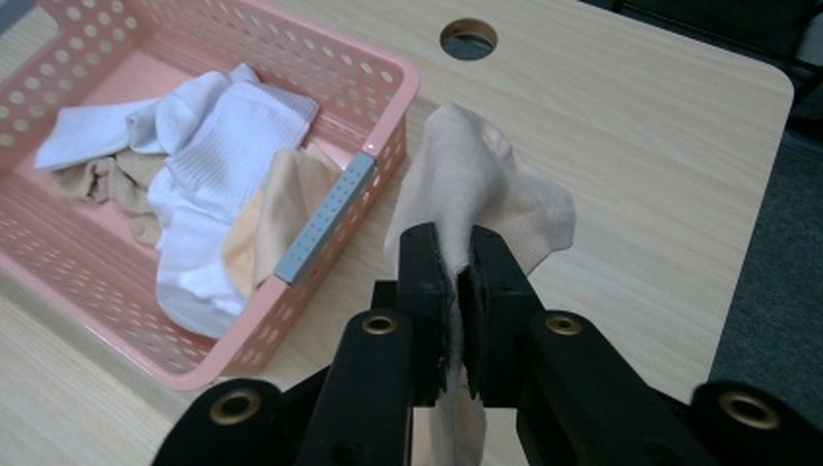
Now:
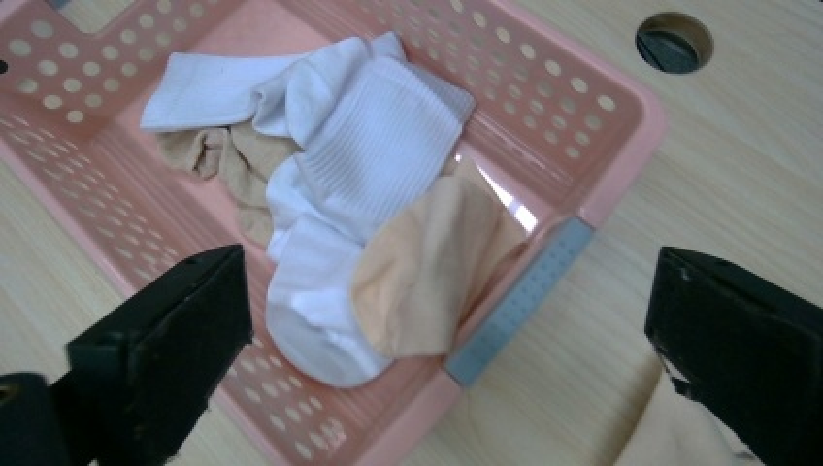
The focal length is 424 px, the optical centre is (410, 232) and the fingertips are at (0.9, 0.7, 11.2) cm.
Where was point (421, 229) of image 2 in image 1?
[265, 193]
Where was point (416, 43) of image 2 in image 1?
[264, 68]
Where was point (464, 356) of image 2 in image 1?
[285, 259]
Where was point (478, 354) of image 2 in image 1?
[295, 255]
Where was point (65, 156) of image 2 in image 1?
out of view
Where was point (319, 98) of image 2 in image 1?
[183, 117]
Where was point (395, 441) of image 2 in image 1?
[237, 331]
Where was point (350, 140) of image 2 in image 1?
[215, 146]
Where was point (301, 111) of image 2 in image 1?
[168, 128]
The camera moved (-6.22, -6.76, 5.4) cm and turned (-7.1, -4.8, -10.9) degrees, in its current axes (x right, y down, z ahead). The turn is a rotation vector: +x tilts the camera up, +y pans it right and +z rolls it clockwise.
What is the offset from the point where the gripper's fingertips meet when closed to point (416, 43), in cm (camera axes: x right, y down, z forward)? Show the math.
Match in image 1: (264, 68)
Lens distortion: small
With the camera's turn undone = (264, 68) rotated by (7.1, 4.8, 10.9) degrees = (335, -14)
Disparity in x = 335 − 416 = -81 px
Pixels from centre = 335 − 410 = -75 px
Depth = (focal length × move right − pixels from centre × move ahead) / disparity = (424 × (-6.22) − (-75) × 5.4) / (-81) = (-2637.28 − (-405)) / (-81) = -2232.28 / (-81) = 27.6 cm
Right of the camera = (x − centre x) × depth / focal length = (416 − 410) × 27.6 / 424 = 0.4 cm
Down from the camera = (y − centre y) × depth / focal length = (43 − 232) × 27.6 / 424 = -12.3 cm
From the fingertips = (right, down, depth) − fingertips = (0.4, -12.3, 27.6) − (0.9, 0.7, 11.2) = (-0.5, -13.0, 16.4) cm
Between the fingers? no
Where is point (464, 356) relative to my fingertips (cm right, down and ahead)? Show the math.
Match in image 1: (285, 259)
Lens distortion: small
With the camera's turn undone = (285, 259) rotated by (7.1, 4.8, 10.9) degrees = (324, 186)
Disparity in y = 186 − 356 = -170 px
Pixels from centre = 186 − 232 = -46 px
Depth = (focal length × move down − pixels from centre × move ahead) / disparity = (424 × (-6.76) − (-46) × 5.4) / (-170) = (-2866.24 − (-248.4)) / (-170) = -2617.84 / (-170) = 15.4 cm
Right of the camera = (x − centre x) × depth / focal length = (464 − 410) × 15.4 / 424 = 2.0 cm
Down from the camera = (y − centre y) × depth / focal length = (356 − 232) × 15.4 / 424 = 4.5 cm
From the fingertips = (right, down, depth) − fingertips = (2.0, 4.5, 15.4) − (0.9, 0.7, 11.2) = (1.1, 3.8, 4.2) cm
Between the fingers? no
